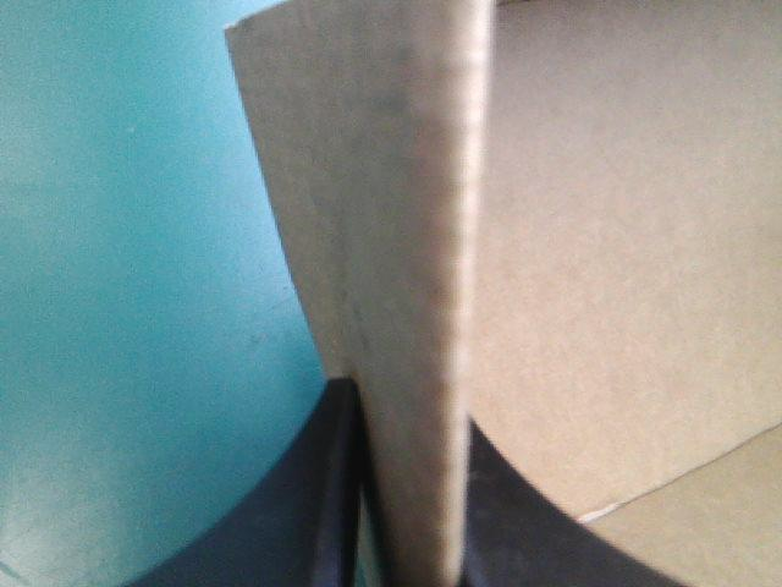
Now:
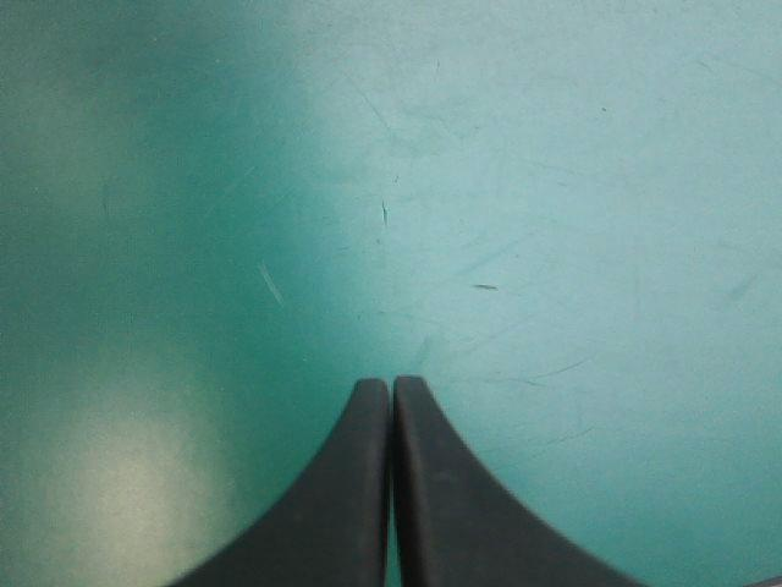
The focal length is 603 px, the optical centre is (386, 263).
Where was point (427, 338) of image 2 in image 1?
out of view
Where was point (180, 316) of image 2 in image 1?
out of view
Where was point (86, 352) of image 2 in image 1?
out of view
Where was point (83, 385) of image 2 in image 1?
out of view
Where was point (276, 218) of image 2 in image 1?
out of view
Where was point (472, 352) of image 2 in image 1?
out of view
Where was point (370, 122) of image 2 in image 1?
out of view
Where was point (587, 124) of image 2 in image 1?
out of view
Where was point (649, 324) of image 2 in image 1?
out of view
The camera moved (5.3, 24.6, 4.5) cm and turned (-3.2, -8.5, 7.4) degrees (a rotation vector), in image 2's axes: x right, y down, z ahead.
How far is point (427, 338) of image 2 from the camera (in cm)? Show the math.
Match in image 1: out of view, so can't triangulate
Estimated depth ≈ 24.0 cm
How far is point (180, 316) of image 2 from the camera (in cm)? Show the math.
Match in image 1: out of view, so can't triangulate
Estimated depth ≈ 24.3 cm
